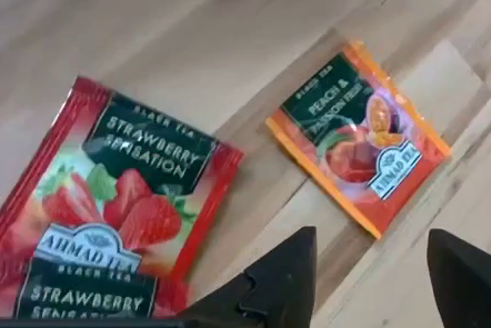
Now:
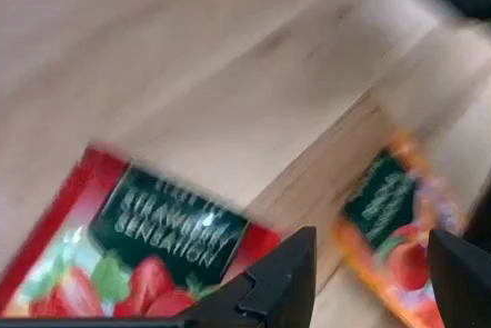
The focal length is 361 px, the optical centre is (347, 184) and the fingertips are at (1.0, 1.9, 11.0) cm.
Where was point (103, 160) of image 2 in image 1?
[91, 89]
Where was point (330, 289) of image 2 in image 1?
[295, 200]
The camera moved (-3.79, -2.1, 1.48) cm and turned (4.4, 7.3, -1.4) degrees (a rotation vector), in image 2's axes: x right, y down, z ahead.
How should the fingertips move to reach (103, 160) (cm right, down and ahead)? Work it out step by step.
In image 1: (91, 89)
Lens distortion: small
Corrected for the turn = (91, 89) rotated by (-4.4, -7.3, 1.4) degrees = (23, 102)
Shift in x = 23 − 103 = -80 px
Pixels from centre = 23 − 347 = -324 px
Depth = (focal length × move right − pixels from centre × move ahead) ÷ shift = (361 × (-3.79) − (-324) × 1.48) ÷ (-80) = (-1368.19 − (-479.52)) ÷ (-80) = -888.67 ÷ (-80) = 11.1 cm
Right of the camera = (x − centre x) × depth ÷ focal length = (103 − 347) × 11.1 ÷ 361 = -7.5 cm
Down from the camera = (y − centre y) × depth ÷ focal length = (160 − 184) × 11.1 ÷ 361 = -0.7 cm
From the fingertips = (right, down, depth) − fingertips = (-7.5, -0.7, 11.1) − (1.0, 1.9, 11.0) = (-8.5, -2.6, 0.1) cm
Between the fingers? no
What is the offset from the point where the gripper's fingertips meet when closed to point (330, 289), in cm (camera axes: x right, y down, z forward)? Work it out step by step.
In image 1: (295, 200)
Lens distortion: small
Corrected for the turn = (295, 200) rotated by (-4.4, -7.3, 1.4) degrees = (246, 227)
Shift in x = 246 − 330 = -84 px
Pixels from centre = 246 − 347 = -101 px
Depth = (focal length × move right − pixels from centre × move ahead) ÷ shift = (361 × (-3.79) − (-101) × 1.48) ÷ (-84) = (-1368.19 − (-149.48)) ÷ (-84) = -1218.71 ÷ (-84) = 14.5 cm
Right of the camera = (x − centre x) × depth ÷ focal length = (330 − 347) × 14.5 ÷ 361 = -0.7 cm
Down from the camera = (y − centre y) × depth ÷ focal length = (289 − 184) × 14.5 ÷ 361 = 4.2 cm
From the fingertips = (right, down, depth) − fingertips = (-0.7, 4.2, 14.5) − (1.0, 1.9, 11.0) = (-1.7, 2.3, 3.5) cm
Between the fingers? no
